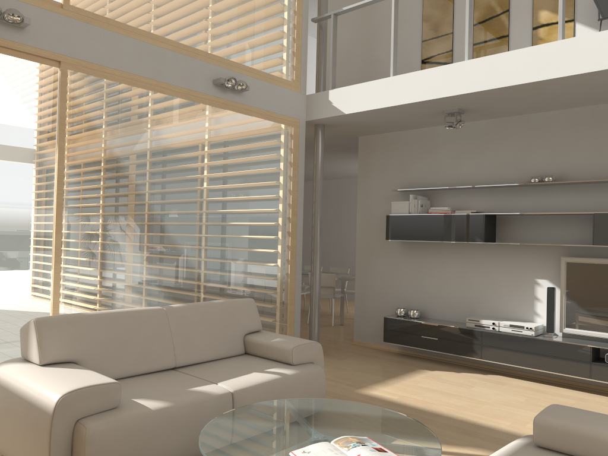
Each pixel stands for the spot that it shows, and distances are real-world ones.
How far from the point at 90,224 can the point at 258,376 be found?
1831mm

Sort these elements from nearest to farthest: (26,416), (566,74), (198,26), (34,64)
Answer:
(26,416)
(34,64)
(566,74)
(198,26)

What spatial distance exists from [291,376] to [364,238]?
3386 mm

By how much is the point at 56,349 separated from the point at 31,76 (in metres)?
2.04

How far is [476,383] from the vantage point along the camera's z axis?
5083 millimetres

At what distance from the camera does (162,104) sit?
15.2 feet

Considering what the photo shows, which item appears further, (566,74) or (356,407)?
(566,74)

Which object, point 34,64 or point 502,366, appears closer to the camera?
point 34,64

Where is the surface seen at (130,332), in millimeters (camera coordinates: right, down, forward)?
(-1144, 693, 3482)

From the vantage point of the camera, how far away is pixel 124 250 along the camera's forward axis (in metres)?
4.39

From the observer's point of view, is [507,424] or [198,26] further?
[198,26]

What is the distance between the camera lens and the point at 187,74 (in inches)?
191

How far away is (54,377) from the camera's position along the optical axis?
284cm

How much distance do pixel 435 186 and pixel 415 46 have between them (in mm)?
1741

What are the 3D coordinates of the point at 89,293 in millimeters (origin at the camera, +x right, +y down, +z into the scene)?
(-1698, 514, 4165)

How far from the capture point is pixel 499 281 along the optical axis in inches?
221

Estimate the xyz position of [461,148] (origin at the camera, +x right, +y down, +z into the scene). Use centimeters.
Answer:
(178, -89, 593)

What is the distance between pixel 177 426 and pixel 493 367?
3.85 metres

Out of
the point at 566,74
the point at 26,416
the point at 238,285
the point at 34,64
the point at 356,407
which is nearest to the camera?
the point at 26,416

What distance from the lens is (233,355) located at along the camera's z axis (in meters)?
4.04

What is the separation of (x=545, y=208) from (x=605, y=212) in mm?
671

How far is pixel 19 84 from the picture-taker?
3.80 meters

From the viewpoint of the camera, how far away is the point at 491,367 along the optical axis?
562cm
